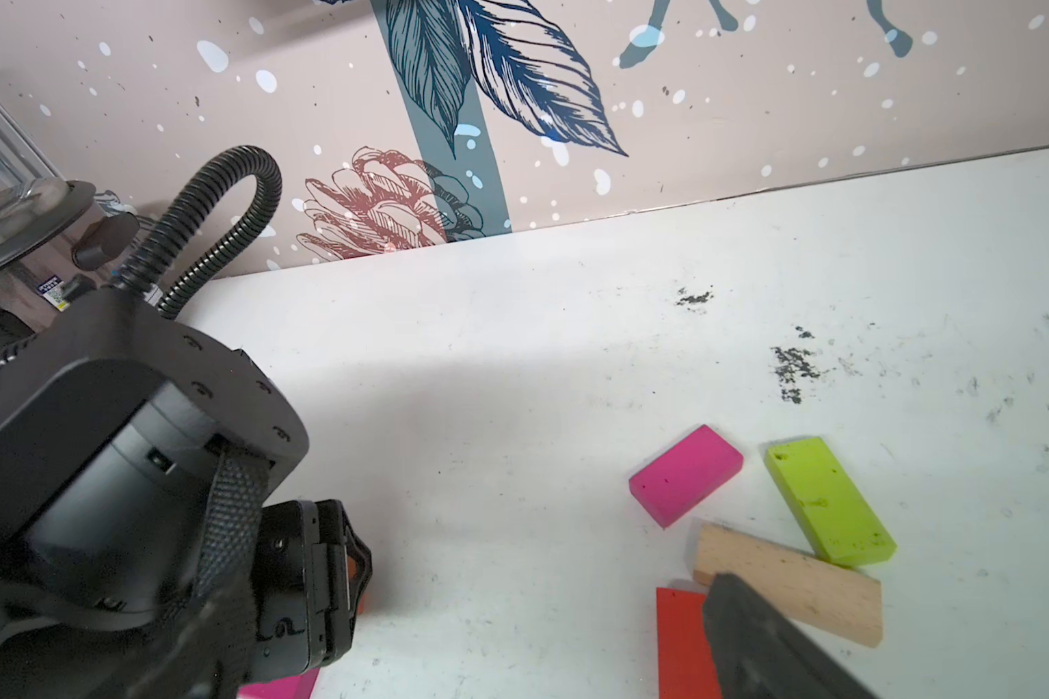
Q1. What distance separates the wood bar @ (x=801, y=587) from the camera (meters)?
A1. 0.215 meters

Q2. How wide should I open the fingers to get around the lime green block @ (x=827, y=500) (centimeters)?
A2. 3.5 centimeters

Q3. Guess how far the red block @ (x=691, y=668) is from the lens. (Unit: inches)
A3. 8.1 inches

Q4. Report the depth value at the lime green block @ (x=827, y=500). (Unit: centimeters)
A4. 23.7 centimeters

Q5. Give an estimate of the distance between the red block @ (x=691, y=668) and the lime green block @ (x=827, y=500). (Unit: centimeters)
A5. 10.7 centimeters

